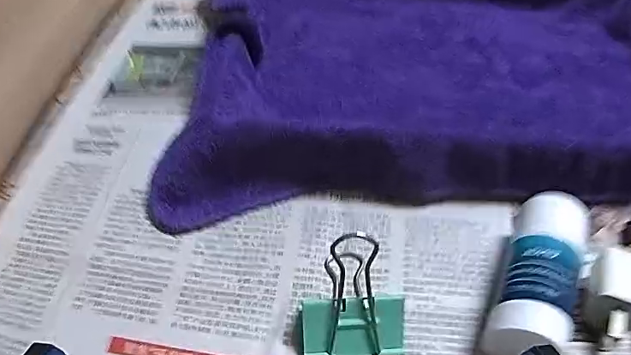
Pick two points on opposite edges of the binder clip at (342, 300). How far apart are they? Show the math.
Physical size ≈ 4.1 cm
Endpoints: (301, 300), (404, 300)
Size in the image = 404 - 301 = 103 px
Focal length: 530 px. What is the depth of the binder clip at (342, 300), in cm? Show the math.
Depth = focal length · physical size / size in the image = 530 · 4.1 / 103 = 21.1 cm
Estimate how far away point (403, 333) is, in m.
0.205
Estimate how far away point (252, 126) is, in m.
0.248
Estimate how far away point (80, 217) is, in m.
0.259
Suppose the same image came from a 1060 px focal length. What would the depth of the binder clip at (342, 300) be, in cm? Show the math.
Depth = focal length · physical size / size in the image = 1060 · 4.1 / 103 = 42.2 cm
